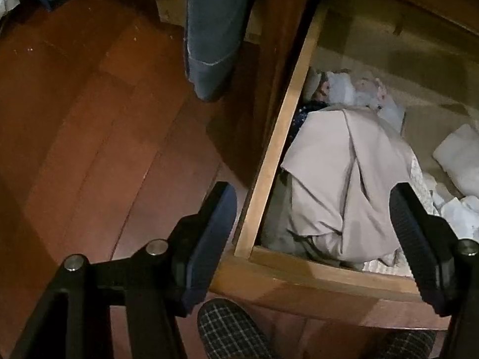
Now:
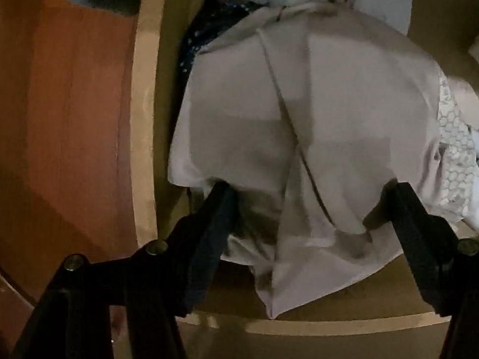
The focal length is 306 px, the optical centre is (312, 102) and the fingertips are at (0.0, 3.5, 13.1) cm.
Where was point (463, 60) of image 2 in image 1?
[430, 160]
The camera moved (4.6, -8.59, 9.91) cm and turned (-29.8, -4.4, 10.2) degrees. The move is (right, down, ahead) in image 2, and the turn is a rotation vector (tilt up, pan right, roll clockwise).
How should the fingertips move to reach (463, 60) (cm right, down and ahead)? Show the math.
Match in image 1: (430, 160)
Lens distortion: too large to triangulate
Depth by eye: about 16.5 cm
Right of the camera: about 9.0 cm
Down from the camera: about -2.5 cm
From the fingertips = (right, down, depth) - fingertips = (9.0, -2.5, 16.5) - (0.0, 3.5, 13.1) = (9.0, -6.0, 3.4) cm
Between the fingers? no
